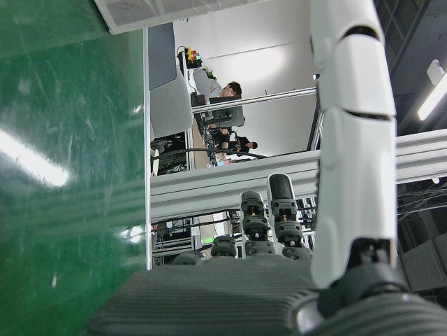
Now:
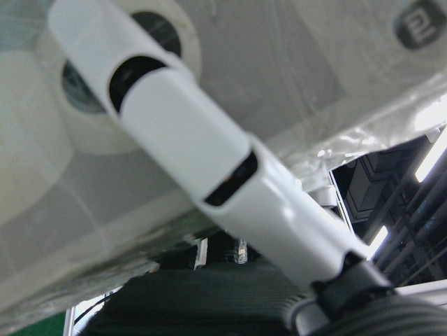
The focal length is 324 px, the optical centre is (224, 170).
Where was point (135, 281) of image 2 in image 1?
on the gripper
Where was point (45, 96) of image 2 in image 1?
out of view
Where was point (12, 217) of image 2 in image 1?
out of view
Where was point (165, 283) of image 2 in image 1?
on the gripper
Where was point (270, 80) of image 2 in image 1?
out of view
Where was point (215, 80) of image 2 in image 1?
out of view
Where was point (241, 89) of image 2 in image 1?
out of view
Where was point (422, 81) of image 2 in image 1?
out of view
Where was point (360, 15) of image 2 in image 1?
out of view
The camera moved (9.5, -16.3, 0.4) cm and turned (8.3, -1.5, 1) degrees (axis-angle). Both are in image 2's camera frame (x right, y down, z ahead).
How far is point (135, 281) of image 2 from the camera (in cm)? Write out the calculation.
In image 1: it moves with the camera, so can't triangulate
Estimated depth ≈ 9.3 cm
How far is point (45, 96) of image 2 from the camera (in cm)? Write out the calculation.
In image 1: out of view, so can't triangulate
Estimated depth ≈ 10.8 cm
